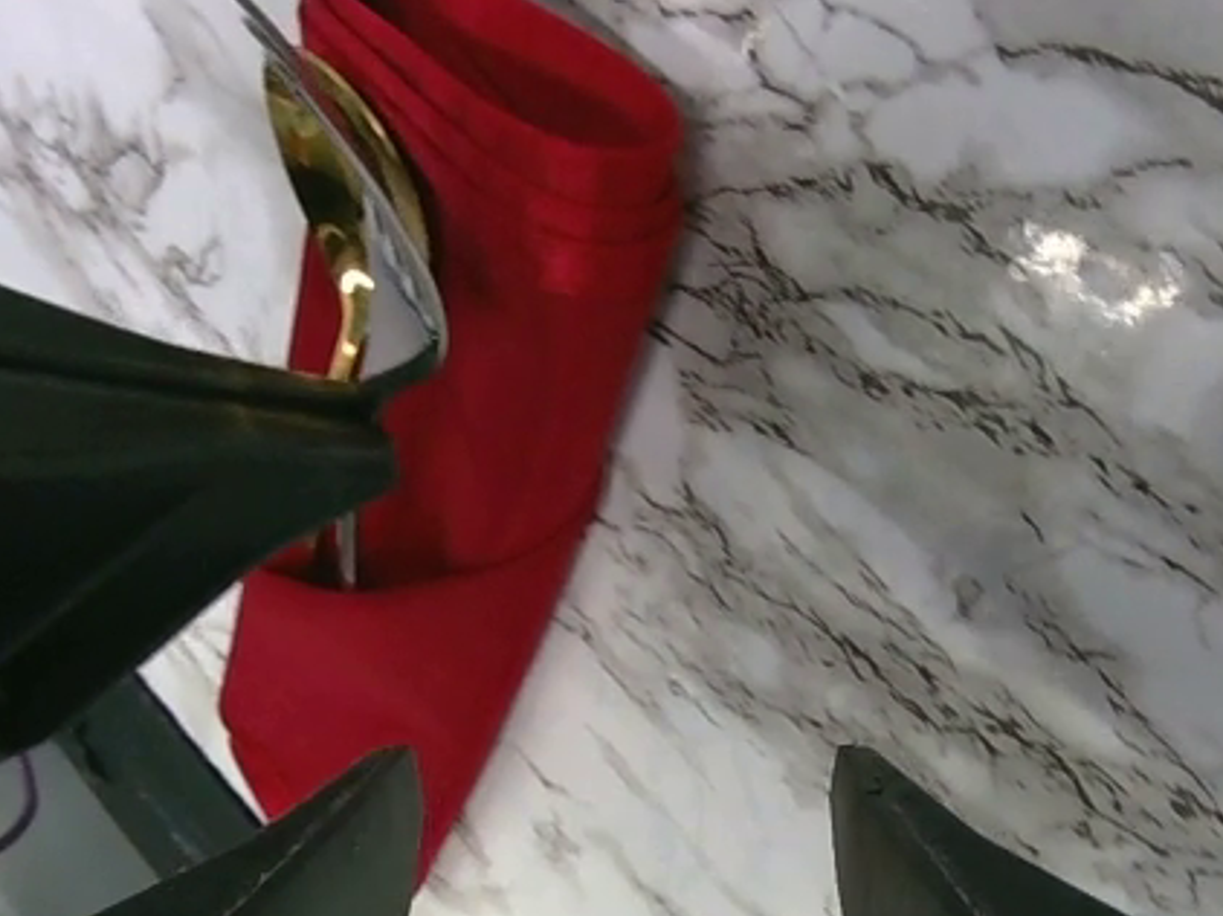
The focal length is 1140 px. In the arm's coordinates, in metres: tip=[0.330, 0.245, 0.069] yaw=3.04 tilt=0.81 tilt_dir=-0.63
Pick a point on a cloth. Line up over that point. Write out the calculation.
Cloth: at (540, 140)
Going straight down, the gripper lands at: (852, 625)
Offset right in the image ~ -0.035 m
Offset up in the image ~ 0.074 m
Image right, in the arm's axes = (cos(yaw), sin(yaw)) = (cos(3.04), sin(3.04)) = (-0.995, 0.101)
Image up, in the arm's axes = (-sin(yaw), cos(yaw)) = (-0.101, -0.995)
Move = offset right * image right + offset up * image up = -0.035 * (-0.995, 0.101) + 0.074 * (-0.101, -0.995) = (0.027, -0.077) m
Goal = tip + move = (0.330, 0.245) + (0.027, -0.077) = (0.357, 0.168) m
Length of the move = sqrt(0.027**2 + (-0.077)**2) = 0.082 m
Lined up to begin with (within 0.02 m)? 0.082 >= 0.02, so no
